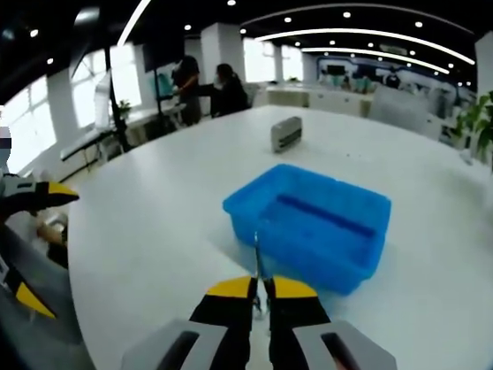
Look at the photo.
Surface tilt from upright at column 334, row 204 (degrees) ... 7
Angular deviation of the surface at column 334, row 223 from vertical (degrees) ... 83
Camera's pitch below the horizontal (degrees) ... 32
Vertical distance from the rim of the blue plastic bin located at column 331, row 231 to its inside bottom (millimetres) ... 50
